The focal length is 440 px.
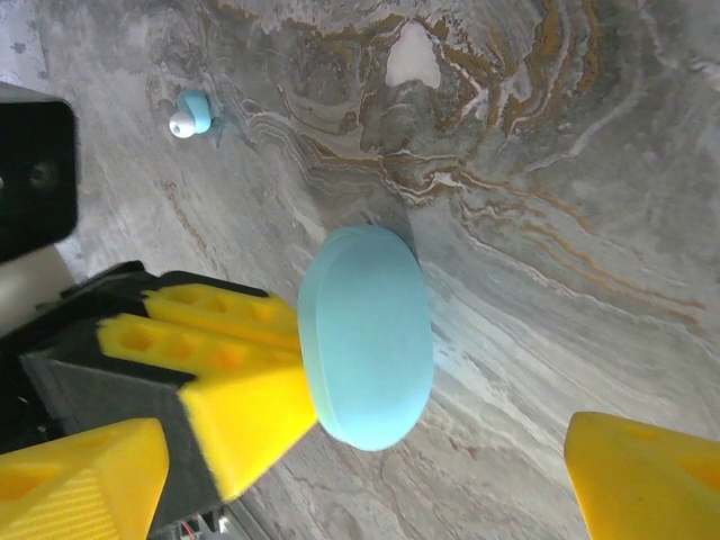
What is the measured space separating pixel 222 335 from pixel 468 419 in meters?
0.084

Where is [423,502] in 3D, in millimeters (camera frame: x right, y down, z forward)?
(25, 92, 174)

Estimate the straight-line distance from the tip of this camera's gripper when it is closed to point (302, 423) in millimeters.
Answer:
33

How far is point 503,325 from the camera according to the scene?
128 mm

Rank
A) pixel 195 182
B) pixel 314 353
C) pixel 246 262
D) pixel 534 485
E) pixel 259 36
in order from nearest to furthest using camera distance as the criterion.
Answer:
1. pixel 314 353
2. pixel 534 485
3. pixel 259 36
4. pixel 246 262
5. pixel 195 182

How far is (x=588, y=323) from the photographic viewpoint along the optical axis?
0.360 feet

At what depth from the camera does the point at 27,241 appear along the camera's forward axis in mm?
126

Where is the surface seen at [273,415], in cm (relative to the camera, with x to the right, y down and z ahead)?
(-2.3, 3.8, 11.5)

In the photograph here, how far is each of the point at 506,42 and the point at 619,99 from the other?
3.2 cm

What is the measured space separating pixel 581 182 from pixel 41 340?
0.488ft

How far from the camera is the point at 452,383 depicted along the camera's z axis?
0.485ft

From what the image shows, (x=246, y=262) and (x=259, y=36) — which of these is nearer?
(x=259, y=36)

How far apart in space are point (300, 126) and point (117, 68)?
22.5 cm

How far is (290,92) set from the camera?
176 mm

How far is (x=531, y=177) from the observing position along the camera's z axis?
0.112 meters

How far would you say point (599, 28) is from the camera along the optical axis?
0.094 meters

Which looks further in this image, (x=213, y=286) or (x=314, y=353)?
(x=213, y=286)

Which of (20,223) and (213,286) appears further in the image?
(213,286)

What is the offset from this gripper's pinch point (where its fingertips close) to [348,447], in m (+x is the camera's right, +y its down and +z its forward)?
(-0.007, 0.047, 0.112)

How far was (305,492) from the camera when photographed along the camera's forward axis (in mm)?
249

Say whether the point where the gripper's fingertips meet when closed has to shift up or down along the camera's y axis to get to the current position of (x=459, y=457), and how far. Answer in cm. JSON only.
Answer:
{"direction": "down", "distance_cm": 3.0}

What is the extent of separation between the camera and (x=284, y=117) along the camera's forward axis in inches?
7.20

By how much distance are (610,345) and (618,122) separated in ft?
0.173

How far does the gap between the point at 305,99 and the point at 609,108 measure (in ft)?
0.364

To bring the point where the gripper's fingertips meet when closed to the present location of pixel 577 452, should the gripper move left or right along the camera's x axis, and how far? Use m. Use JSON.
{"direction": "right", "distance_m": 0.044}

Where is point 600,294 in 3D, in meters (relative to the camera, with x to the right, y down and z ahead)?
(0.058, 0.006, 0.106)

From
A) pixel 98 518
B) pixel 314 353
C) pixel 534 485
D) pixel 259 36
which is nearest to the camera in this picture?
pixel 98 518
